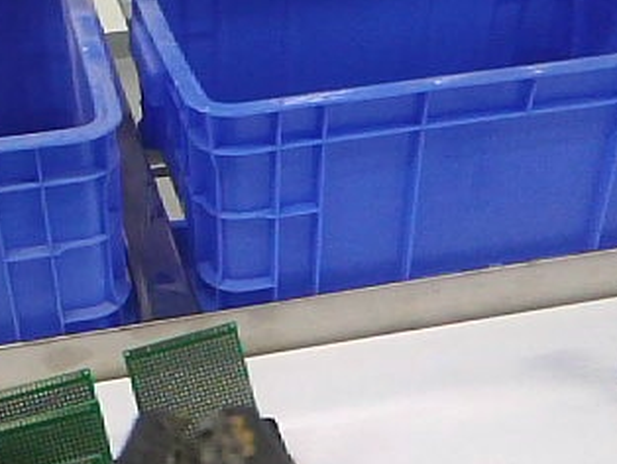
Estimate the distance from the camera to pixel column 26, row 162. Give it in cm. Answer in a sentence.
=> Its depth is about 53.5 centimetres.
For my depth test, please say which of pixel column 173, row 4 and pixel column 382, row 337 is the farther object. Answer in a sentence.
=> It would be pixel column 173, row 4.
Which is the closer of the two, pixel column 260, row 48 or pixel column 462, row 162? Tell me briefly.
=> Closer: pixel column 462, row 162
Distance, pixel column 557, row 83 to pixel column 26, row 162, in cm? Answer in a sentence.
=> My estimate is 32.6 centimetres.
